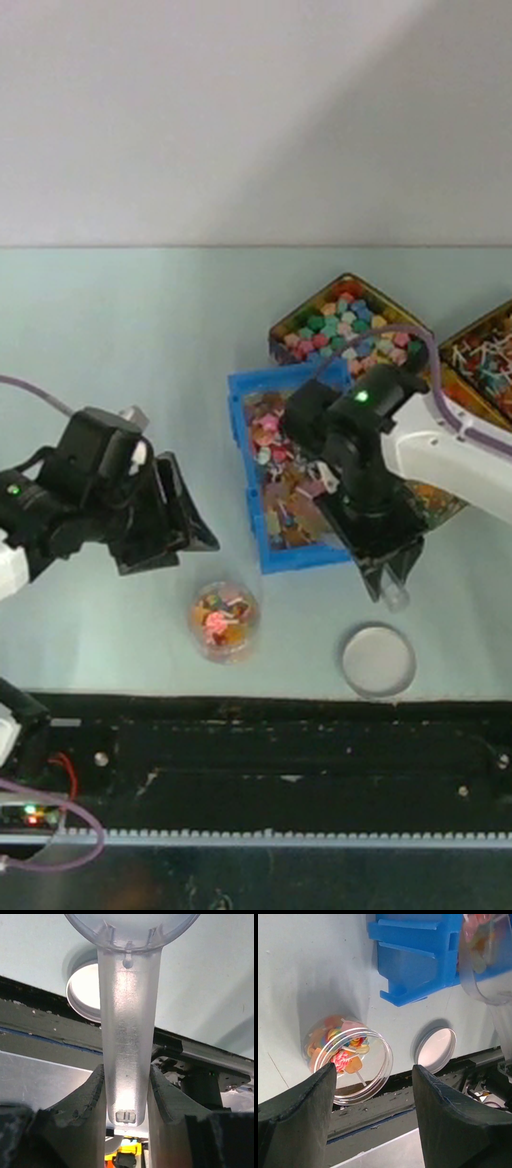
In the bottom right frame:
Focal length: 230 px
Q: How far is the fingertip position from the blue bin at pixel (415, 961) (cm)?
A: 9.8
